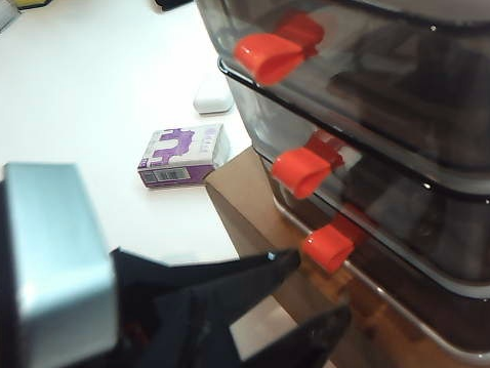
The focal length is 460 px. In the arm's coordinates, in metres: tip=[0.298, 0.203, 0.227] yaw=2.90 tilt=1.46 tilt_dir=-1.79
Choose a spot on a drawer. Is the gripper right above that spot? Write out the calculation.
Drawer: pixel (404, 89)
Going straight down, the gripper lands: below the picture
Offset right in the picture: about 0.052 m
Offset up in the picture: about 0.048 m
Picture right, in the arm's axes = (cos(yaw), sin(yaw)) = (cos(2.90), sin(2.90)) = (-0.971, 0.239)
Picture up, in the arm's axes = (-sin(yaw), cos(yaw)) = (-0.239, -0.971)
Move = offset right * picture right + offset up * picture up = 0.052 * (-0.971, 0.239) + 0.048 * (-0.239, -0.971) = (-0.062, -0.034) m
Target = tip + move = (0.298, 0.203) + (-0.062, -0.034) = (0.236, 0.169) m
Length of the move = sqrt((-0.062)^2 + (-0.034)^2) = 0.071 m
Lined up (within 0.02 m)? 0.071 >= 0.02, so no
